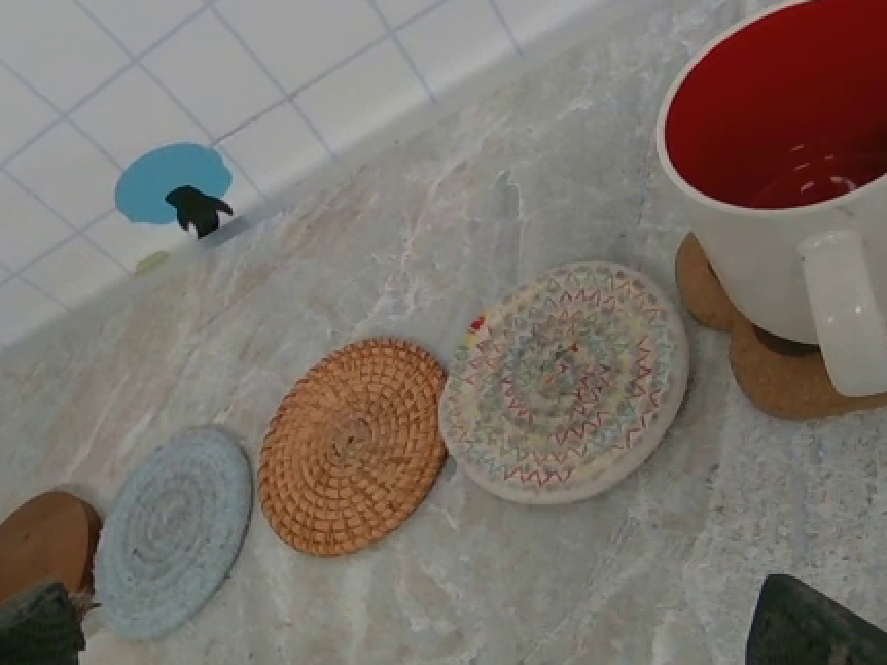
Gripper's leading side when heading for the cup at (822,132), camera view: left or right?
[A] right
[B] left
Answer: A
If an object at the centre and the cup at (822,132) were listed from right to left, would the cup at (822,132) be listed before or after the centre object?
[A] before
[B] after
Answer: A
